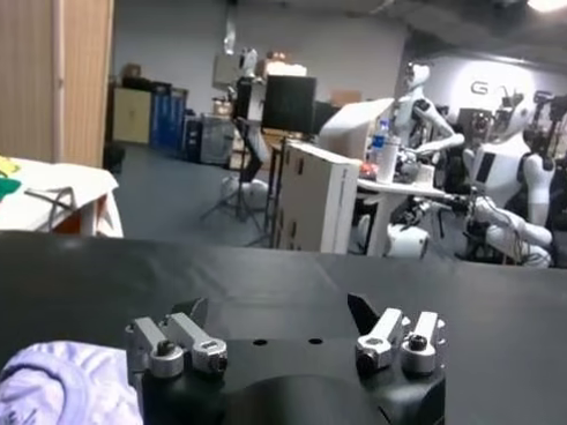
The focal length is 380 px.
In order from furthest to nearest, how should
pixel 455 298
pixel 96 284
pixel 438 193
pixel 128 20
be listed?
1. pixel 128 20
2. pixel 438 193
3. pixel 455 298
4. pixel 96 284

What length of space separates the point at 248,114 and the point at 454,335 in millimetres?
2879

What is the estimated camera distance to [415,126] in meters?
2.902

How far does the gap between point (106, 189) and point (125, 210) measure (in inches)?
97.53

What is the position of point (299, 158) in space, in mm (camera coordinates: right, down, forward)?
(73, -251, 1787)

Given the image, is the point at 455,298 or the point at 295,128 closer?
the point at 455,298

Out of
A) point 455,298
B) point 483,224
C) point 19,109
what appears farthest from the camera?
point 483,224

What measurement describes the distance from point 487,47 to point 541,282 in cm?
591.5

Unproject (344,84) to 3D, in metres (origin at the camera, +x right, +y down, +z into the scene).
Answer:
(0.948, -1.990, 5.967)

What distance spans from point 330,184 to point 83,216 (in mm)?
847

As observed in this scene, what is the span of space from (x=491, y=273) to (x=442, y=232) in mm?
3624

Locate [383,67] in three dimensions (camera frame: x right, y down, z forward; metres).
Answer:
(1.533, -2.218, 5.876)

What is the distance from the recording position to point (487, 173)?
212.3cm

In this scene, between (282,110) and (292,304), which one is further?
(282,110)

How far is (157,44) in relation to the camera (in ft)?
19.771

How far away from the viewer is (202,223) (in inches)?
133.13

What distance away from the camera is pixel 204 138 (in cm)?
632.3

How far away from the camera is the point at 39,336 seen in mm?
360

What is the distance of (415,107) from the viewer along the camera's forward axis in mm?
2834

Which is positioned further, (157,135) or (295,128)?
(157,135)

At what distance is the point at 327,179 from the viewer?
144.1 cm

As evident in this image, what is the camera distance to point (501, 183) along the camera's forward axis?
6.768 feet

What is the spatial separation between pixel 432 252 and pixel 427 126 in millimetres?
1178
